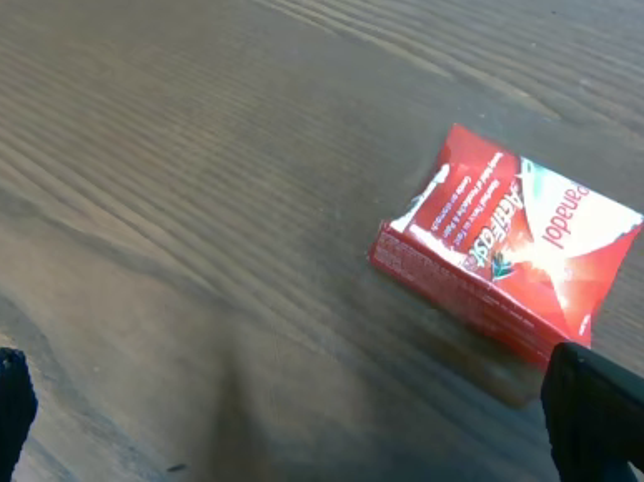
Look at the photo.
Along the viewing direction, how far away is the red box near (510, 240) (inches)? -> About 8.0in from the camera.
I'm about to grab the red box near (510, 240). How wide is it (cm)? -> Around 7.5cm, I'd say.
